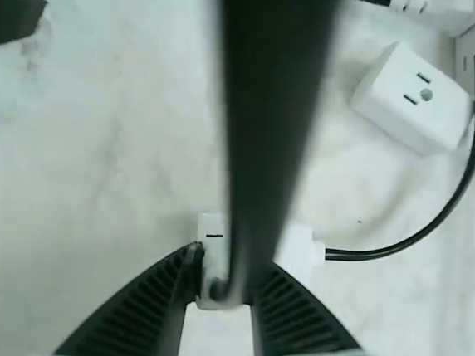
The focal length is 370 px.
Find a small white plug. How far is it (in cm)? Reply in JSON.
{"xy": [406, 95], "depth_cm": 16.1}
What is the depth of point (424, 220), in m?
0.177
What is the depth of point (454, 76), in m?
0.186
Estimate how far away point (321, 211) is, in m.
0.173
